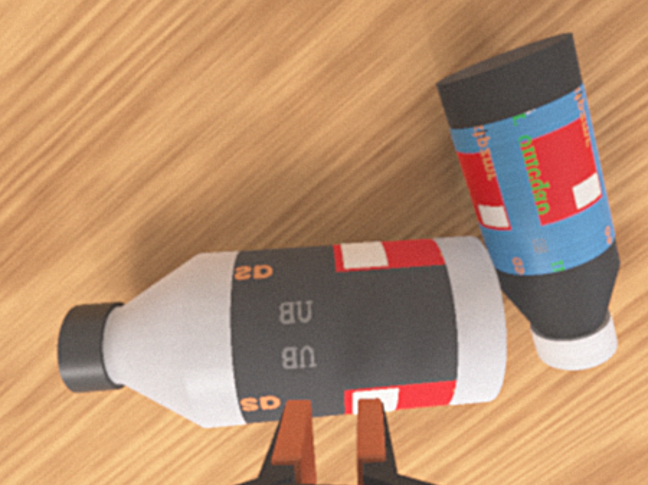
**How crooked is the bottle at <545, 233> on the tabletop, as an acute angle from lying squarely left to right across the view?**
67°

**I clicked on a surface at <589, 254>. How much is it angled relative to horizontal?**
11°

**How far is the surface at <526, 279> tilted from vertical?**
42°

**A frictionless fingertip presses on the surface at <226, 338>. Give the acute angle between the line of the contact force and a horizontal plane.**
64°

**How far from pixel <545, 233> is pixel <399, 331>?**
0.057 m

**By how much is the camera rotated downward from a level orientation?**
72°

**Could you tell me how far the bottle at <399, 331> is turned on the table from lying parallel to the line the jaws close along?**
0°

